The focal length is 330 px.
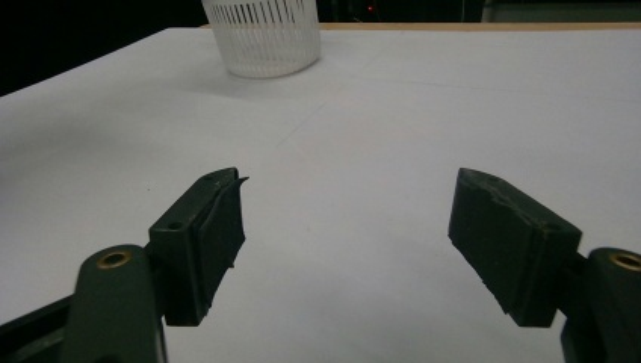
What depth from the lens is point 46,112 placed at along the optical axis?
0.407 m

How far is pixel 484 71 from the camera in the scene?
305 mm

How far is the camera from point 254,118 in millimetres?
306

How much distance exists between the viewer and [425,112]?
0.267 metres

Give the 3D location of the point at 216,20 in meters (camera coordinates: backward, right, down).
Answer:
(-0.352, -0.111, -0.173)

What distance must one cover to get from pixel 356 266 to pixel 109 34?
95.1 centimetres

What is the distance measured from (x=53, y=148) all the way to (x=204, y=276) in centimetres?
35.2

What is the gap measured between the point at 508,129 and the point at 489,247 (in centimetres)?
18.1

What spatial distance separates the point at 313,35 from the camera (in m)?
0.366

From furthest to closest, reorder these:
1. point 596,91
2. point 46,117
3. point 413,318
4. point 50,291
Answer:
point 46,117, point 596,91, point 50,291, point 413,318

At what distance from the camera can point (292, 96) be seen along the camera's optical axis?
332 millimetres

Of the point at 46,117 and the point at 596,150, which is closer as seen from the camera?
the point at 596,150

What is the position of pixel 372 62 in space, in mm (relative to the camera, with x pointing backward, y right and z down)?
(-366, 59, -132)

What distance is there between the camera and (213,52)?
0.489m

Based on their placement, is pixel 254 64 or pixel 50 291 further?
pixel 254 64

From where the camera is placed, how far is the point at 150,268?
6.5 centimetres

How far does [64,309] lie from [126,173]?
0.238 metres

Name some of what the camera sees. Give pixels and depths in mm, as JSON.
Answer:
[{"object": "basket", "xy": [262, 38], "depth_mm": 337}]
